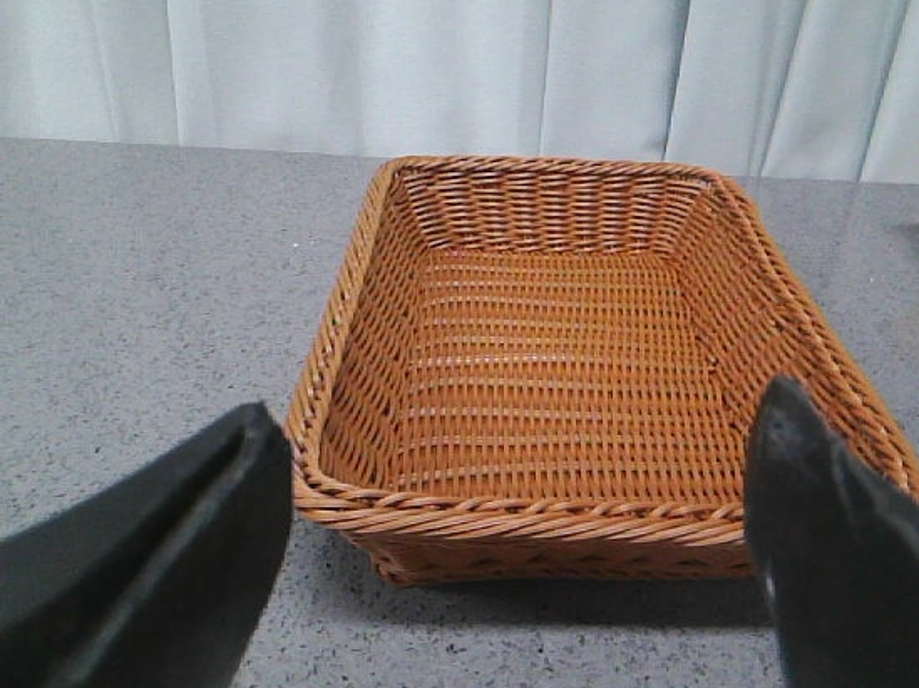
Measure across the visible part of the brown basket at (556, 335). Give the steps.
Physical size ~ 24.3 cm
Opposite edges: (304, 372), (853, 361)
Apparent size = sqrt((853 - 304)**2 + (372 - 361)**2) = 549 px
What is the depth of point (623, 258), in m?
0.57
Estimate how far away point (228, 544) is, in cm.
8.8
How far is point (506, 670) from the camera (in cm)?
30.0
